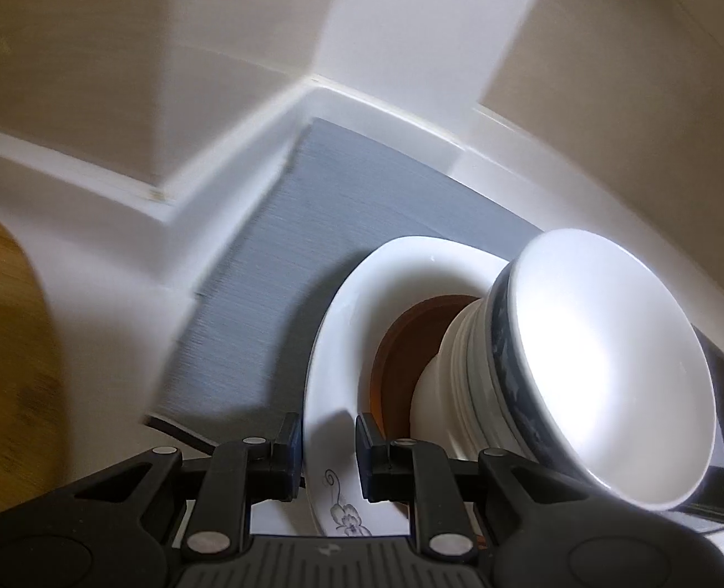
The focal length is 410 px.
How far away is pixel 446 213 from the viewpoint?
1.121ft

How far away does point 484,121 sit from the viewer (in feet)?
1.517

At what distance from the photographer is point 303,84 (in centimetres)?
32.6

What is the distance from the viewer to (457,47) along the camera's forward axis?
0.300 m

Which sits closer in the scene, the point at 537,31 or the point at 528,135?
the point at 537,31

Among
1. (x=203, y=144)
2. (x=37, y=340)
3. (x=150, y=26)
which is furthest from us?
(x=203, y=144)

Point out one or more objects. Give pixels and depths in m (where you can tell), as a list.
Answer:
- grey mat (300, 241): 0.258 m
- square white floral plate (338, 373)

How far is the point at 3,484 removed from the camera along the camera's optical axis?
0.108 m

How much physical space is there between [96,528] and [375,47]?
1.219ft

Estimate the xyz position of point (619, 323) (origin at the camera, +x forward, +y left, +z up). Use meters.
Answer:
(0.153, -0.112, -0.011)

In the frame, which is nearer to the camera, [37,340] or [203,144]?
[37,340]

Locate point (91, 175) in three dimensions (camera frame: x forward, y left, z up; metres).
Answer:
(0.182, 0.144, 0.067)

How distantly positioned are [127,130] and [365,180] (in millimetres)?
195

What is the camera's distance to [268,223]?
0.840 ft

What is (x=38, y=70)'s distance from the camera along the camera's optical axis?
0.469 feet

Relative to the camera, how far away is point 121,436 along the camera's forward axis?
0.157m

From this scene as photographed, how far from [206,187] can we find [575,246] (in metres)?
0.191

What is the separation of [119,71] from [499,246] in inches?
12.04
